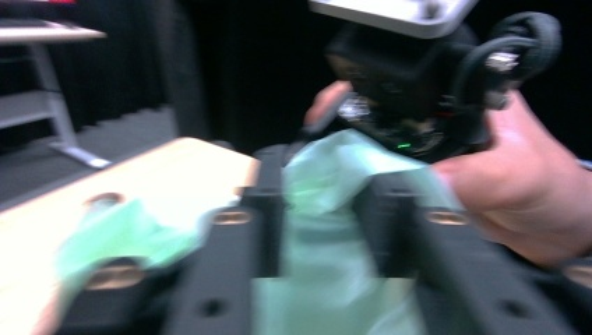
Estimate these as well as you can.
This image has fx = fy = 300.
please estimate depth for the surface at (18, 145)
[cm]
182.2 cm

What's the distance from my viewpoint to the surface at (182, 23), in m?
1.297 m

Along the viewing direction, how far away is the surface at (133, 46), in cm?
216.3 cm

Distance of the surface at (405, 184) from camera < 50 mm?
No

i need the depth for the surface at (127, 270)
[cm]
6.4 cm

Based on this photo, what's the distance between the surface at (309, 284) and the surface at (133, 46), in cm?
252.9 cm

